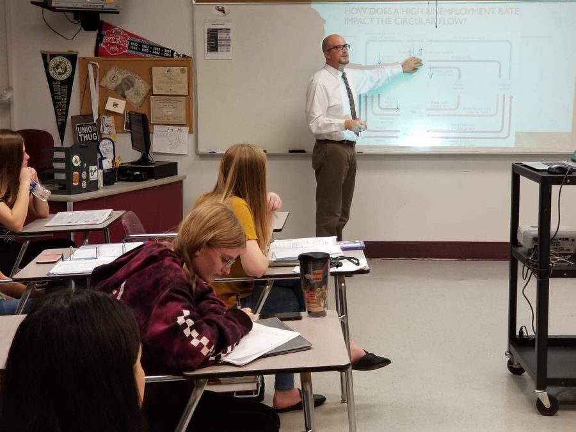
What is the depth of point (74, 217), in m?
3.529
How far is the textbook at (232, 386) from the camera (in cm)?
195.6
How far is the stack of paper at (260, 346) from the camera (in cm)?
179.4
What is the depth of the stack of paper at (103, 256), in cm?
268.0
